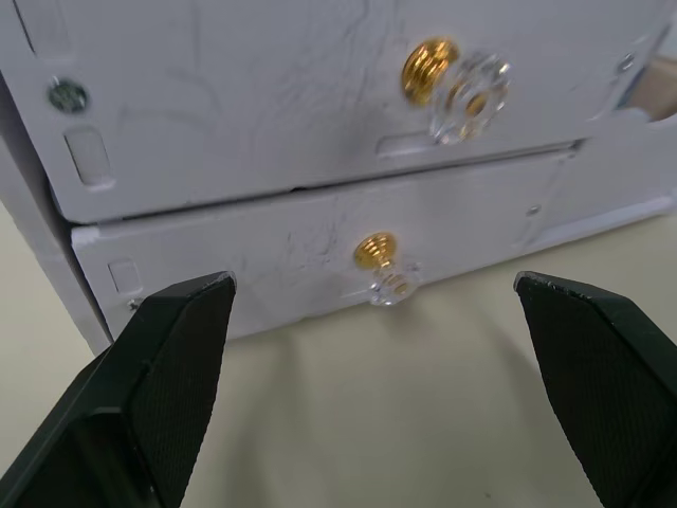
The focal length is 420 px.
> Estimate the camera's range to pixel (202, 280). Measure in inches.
Maybe 3.7 inches.
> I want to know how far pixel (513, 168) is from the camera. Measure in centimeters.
The camera is 13.0 centimeters from pixel (513, 168).
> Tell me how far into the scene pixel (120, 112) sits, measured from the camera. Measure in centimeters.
7.3 centimeters from the camera.
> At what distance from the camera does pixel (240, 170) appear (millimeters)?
Close to 91 millimeters.
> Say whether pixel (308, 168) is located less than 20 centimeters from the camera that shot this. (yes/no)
Yes
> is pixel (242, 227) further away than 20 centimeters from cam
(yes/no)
No
